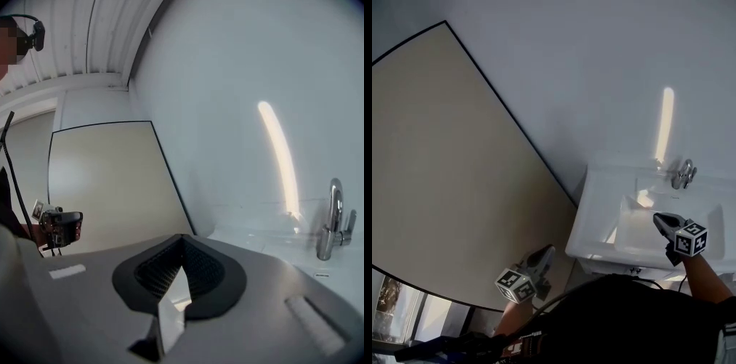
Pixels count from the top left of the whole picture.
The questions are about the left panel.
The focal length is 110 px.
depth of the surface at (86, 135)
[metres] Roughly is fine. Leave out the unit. 0.67
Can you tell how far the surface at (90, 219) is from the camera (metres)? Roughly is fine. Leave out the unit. 0.54
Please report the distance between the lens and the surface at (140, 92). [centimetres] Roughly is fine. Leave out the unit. 110
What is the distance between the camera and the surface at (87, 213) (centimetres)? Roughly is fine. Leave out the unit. 54
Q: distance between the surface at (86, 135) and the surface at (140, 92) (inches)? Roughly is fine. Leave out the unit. 35
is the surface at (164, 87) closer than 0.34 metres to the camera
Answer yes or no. no
